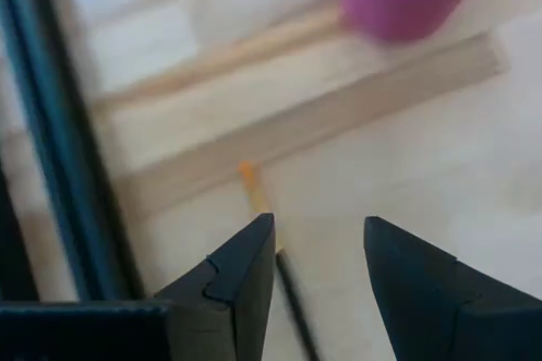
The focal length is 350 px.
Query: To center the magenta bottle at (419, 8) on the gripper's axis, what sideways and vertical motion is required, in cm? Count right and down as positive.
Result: [4.1, -6.7]
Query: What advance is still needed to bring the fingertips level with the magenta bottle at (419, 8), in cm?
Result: 5.4
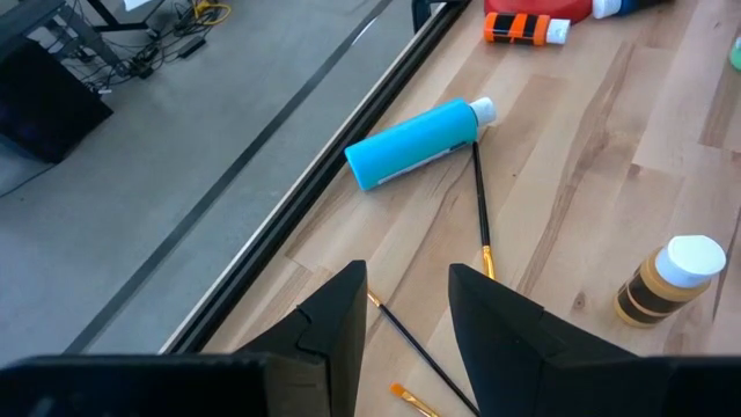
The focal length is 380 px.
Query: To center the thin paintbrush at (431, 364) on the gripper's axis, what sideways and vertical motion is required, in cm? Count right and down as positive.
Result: [3.6, 16.4]
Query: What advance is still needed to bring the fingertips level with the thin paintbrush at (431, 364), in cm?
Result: 14.7
